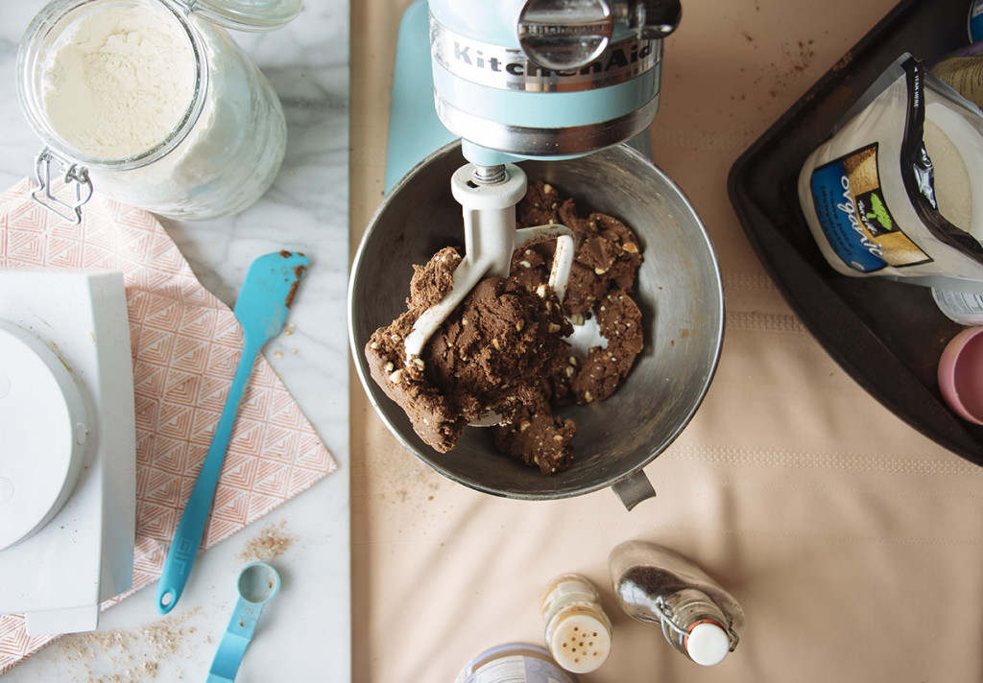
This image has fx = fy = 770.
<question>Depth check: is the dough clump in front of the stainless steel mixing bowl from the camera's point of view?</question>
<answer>Yes.</answer>
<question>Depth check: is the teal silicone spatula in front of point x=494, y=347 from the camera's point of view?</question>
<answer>No.</answer>
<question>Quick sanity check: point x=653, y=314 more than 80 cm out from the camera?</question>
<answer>No.</answer>
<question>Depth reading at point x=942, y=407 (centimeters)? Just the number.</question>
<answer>55.0</answer>
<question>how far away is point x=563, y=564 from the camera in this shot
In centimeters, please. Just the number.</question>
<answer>57.3</answer>
